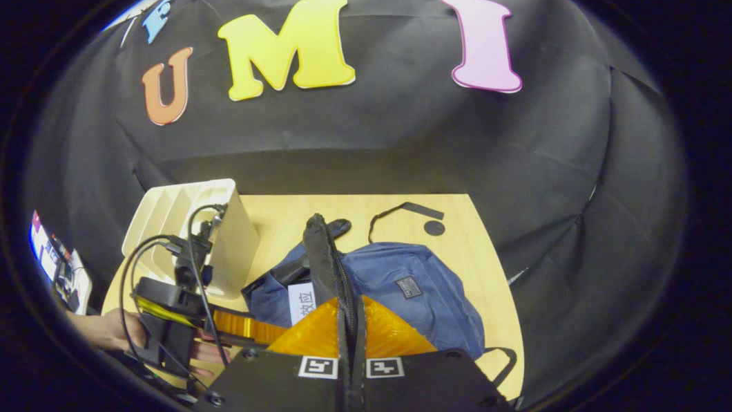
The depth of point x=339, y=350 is 3.0 inches.
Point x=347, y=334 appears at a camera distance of 3.7 inches.
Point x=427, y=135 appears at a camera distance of 21.3 inches.
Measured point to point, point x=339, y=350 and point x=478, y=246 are 21.2 inches apart.
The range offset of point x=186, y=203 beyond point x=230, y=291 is 2.4 inches.
